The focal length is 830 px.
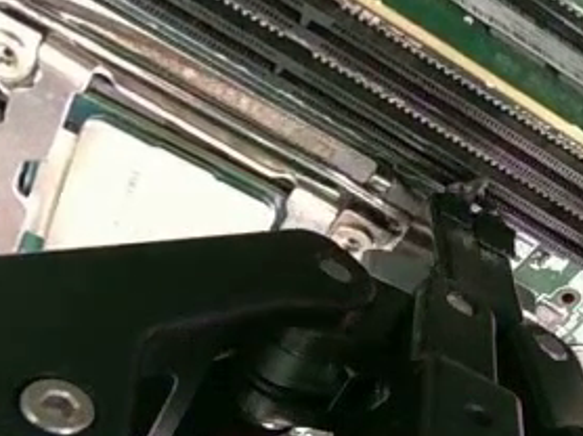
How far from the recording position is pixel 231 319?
97 mm

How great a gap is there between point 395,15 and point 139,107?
6.6cm

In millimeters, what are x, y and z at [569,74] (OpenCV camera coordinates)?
(39, -20, 114)

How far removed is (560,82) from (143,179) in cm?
7.9

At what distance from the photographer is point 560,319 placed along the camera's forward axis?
167 millimetres

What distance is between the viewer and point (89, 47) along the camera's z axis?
14.9 cm

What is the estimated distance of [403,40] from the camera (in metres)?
0.14

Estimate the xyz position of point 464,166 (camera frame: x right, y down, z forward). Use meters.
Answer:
(0.031, -0.009, 0.148)

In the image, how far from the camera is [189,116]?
15.4 cm

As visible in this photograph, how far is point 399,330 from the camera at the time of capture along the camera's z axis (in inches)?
4.60

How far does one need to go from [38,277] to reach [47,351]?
11 mm

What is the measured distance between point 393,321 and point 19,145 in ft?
0.27

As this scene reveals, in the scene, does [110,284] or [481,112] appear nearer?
[110,284]

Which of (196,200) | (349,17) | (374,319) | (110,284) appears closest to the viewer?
(110,284)

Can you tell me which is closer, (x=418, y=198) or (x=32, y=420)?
(x=32, y=420)

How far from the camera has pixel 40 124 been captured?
0.16m

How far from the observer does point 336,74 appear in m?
0.14

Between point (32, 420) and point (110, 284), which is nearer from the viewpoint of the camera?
point (32, 420)

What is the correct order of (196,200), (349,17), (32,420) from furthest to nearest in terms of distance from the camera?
1. (196,200)
2. (349,17)
3. (32,420)

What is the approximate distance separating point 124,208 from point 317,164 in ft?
0.13

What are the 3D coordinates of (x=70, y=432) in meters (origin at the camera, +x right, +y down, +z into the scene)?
(-0.019, 0.018, 0.072)

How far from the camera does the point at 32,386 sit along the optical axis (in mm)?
75
